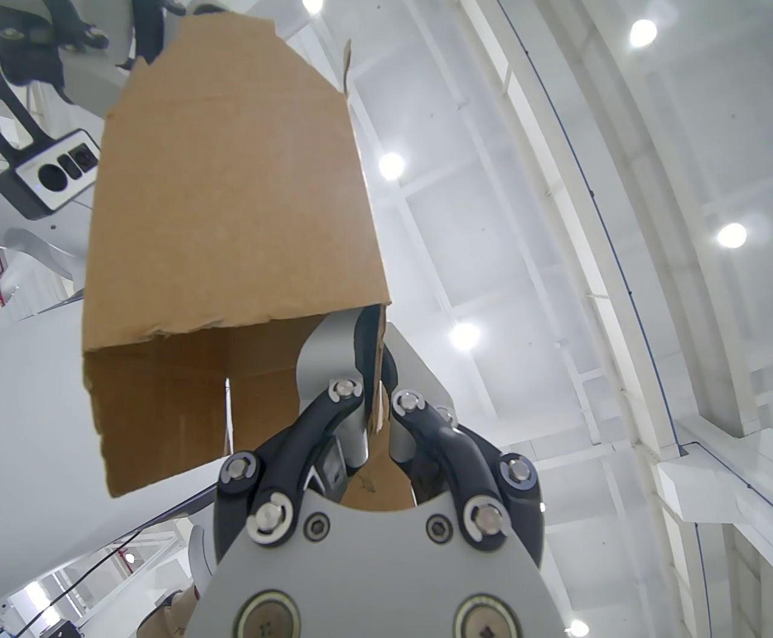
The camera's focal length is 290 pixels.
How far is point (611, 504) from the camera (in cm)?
444.2
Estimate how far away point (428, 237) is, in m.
4.85
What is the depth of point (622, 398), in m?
4.33
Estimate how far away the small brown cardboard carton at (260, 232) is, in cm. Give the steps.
Real size ≈ 9.7 cm
Opposite edges: (87, 270), (370, 209)
Size in the image = √((370 − 87)² + (270 − 209)²) = 289 px
Depth = focal length × real size ÷ size in the image = 290 × 9.7 ÷ 289 = 9.7 cm
